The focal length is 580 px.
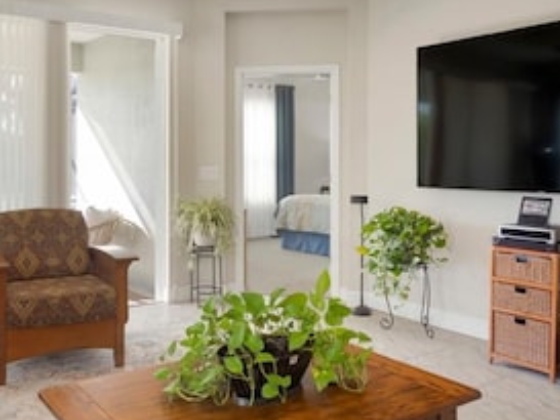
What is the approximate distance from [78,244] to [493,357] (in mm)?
2748

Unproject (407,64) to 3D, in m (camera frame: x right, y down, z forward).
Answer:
(0.97, -1.15, 4.65)

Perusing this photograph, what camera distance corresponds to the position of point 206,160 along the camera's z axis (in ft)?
16.6

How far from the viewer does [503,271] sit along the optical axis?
3718mm

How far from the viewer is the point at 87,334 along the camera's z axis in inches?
131

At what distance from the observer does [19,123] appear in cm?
403

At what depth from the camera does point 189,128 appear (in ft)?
16.4

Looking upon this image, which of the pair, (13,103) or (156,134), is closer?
(13,103)

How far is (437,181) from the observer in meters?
4.42

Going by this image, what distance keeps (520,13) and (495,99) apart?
0.58 meters

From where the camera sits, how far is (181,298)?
5.07 m

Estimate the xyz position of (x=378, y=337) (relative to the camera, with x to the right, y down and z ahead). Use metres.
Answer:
(0.68, 0.91, 4.32)

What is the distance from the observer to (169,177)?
4.92 metres

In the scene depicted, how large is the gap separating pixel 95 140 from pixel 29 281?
109 inches

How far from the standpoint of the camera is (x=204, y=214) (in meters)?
4.74

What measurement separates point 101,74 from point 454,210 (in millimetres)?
3830

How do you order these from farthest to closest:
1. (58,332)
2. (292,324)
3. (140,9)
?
(140,9) → (58,332) → (292,324)

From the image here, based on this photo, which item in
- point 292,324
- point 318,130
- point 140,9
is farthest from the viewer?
point 318,130

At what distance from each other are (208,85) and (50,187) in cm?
166

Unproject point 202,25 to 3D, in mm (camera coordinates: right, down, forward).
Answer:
(-705, -1631, 4981)

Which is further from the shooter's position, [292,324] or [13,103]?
[13,103]

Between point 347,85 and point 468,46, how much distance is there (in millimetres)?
1152

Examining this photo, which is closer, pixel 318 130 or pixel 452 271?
pixel 452 271
